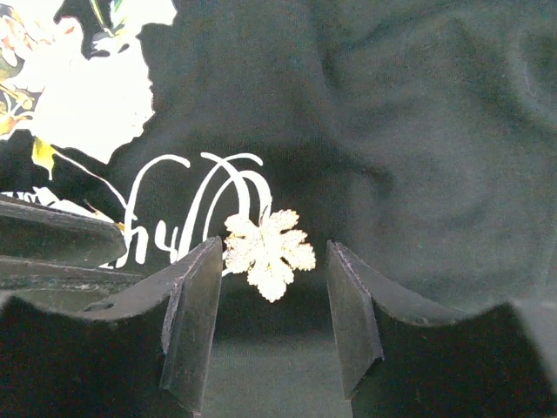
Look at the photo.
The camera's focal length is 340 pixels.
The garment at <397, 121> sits 14 cm from the camera.
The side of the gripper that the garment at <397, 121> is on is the right.
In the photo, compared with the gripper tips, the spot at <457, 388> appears lower.
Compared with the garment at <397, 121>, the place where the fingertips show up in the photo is lower.
